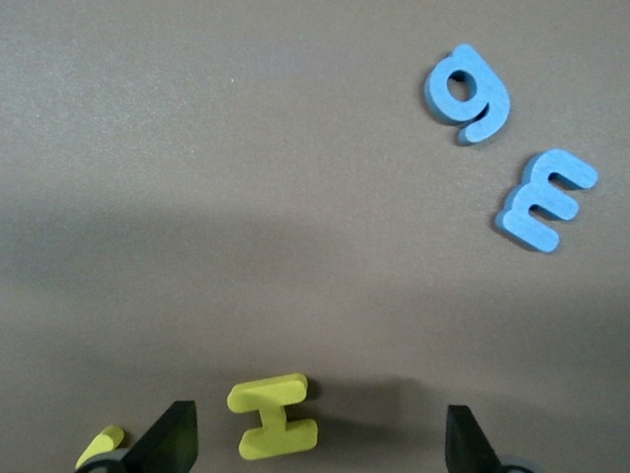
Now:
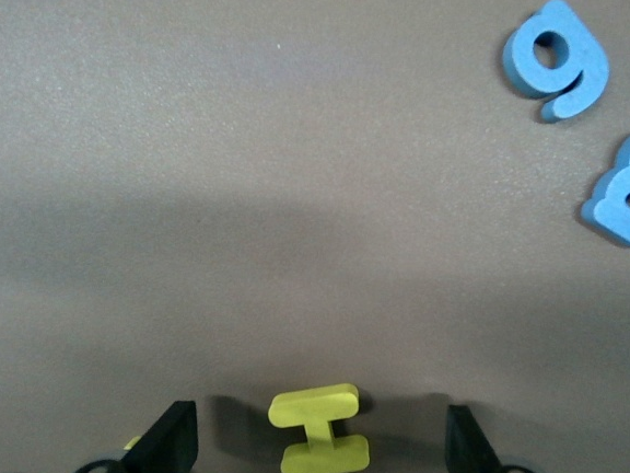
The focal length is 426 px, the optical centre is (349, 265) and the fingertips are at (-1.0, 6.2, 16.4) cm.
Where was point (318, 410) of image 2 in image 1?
[271, 397]
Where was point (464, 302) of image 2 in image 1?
[398, 300]
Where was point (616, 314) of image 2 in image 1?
[527, 309]
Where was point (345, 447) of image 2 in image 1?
[295, 429]
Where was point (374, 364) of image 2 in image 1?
[321, 355]
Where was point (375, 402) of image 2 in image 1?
[322, 388]
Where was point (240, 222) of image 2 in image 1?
[200, 233]
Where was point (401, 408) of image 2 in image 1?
[345, 393]
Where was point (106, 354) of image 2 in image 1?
[81, 351]
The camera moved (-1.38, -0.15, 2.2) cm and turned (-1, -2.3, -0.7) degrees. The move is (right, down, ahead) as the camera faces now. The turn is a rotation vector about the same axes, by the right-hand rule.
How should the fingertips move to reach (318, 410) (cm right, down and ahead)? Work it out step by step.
Same point in image 1: (271, 397)
Lens distortion: small
Without the rotation = (271, 397) rotated by (1, 2.3, 0.7) degrees = (287, 387)
Disparity in x = 287 - 318 = -31 px
Pixels from centre = 287 - 349 = -62 px
Depth = (focal length · move right - pixels from centre · move ahead) / disparity = (426 · (-1.38) - (-62) · 2.2) / (-31) = (-587.88 - (-136.4)) / (-31) = -451.48 / (-31) = 14.6 cm
Right of the camera = (x - centre x) · depth / focal length = (318 - 349) · 14.6 / 426 = -1.1 cm
Down from the camera = (y - centre y) · depth / focal length = (410 - 265) · 14.6 / 426 = 5.0 cm
Offset = (right, down, depth) - fingertips = (-1.1, 5.0, 14.6) - (-1.0, 6.2, 16.4) = (-0.1, -1.2, -1.8) cm
Between the fingers? maybe
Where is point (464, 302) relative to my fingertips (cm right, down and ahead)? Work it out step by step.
Same point in image 1: (398, 300)
Lens distortion: small
Without the rotation = (398, 300) rotated by (1, 2.3, 0.7) degrees = (415, 293)
Disparity in x = 415 - 464 = -49 px
Pixels from centre = 415 - 349 = 66 px
Depth = (focal length · move right - pixels from centre · move ahead) / disparity = (426 · (-1.38) - 66 · 2.2) / (-49) = (-587.88 - 145.2) / (-49) = -733.08 / (-49) = 15.0 cm
Right of the camera = (x - centre x) · depth / focal length = (464 - 349) · 15.0 / 426 = 4.0 cm
Down from the camera = (y - centre y) · depth / focal length = (302 - 265) · 15.0 / 426 = 1.3 cm
Offset = (right, down, depth) - fingertips = (4.0, 1.3, 15.0) - (-1.0, 6.2, 16.4) = (5.0, -4.9, -1.4) cm
Between the fingers? no
